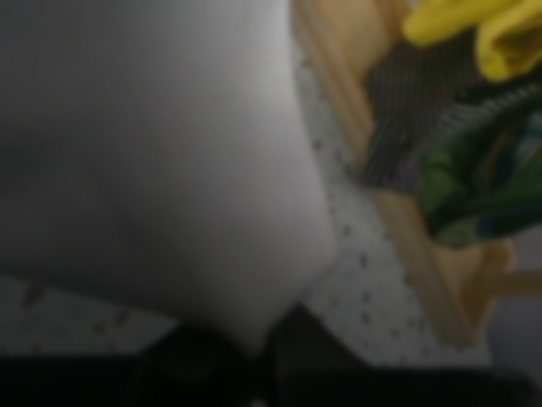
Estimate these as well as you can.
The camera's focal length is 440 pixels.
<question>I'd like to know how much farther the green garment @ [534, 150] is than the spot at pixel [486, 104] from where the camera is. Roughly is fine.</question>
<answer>Close to 0.12 meters.</answer>
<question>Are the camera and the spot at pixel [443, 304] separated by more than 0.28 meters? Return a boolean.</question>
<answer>True</answer>
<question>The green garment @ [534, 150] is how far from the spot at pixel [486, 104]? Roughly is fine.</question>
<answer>Straight line: 0.18 meters.</answer>
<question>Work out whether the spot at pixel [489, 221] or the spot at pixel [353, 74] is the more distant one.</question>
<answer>The spot at pixel [353, 74] is the more distant one.</answer>
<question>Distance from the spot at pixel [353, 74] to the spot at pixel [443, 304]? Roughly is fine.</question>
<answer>~0.34 meters</answer>
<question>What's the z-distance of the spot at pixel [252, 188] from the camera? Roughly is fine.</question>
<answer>It's roughly 0.09 meters from the lens.</answer>
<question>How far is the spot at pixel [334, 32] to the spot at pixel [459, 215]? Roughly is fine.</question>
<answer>Straight line: 0.28 meters.</answer>
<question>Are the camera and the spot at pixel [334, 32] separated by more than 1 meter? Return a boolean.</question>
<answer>False</answer>
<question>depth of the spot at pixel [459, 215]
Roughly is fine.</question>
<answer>It's roughly 0.56 meters from the lens.</answer>
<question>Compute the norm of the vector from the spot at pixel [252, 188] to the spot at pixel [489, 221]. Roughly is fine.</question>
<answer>I'd say 0.45 meters.</answer>
